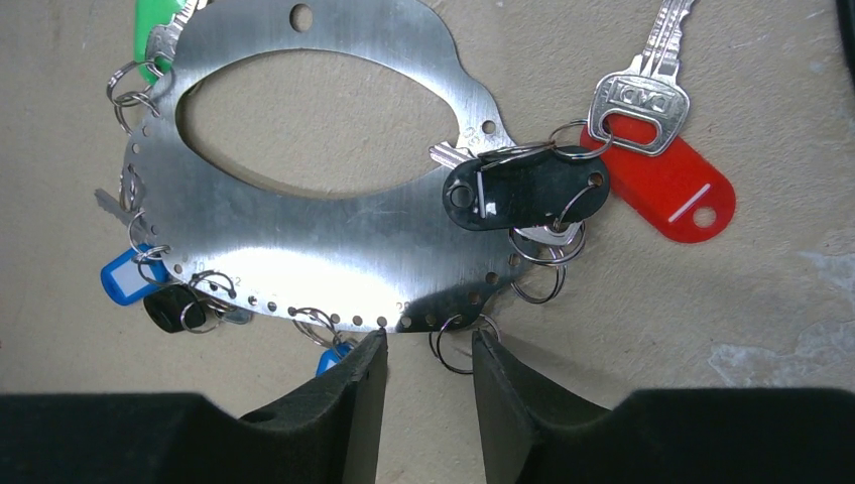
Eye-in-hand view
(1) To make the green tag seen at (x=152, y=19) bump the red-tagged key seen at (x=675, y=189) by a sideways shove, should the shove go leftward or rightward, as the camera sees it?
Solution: Rightward
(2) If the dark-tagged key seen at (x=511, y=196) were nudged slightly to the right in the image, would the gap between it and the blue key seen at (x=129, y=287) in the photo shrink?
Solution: No
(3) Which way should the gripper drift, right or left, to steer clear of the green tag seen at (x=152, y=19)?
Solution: Right
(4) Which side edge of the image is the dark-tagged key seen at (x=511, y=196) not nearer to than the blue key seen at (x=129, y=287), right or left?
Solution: Left
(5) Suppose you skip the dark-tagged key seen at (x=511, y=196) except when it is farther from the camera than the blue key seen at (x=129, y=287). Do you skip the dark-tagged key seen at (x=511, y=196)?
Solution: Yes
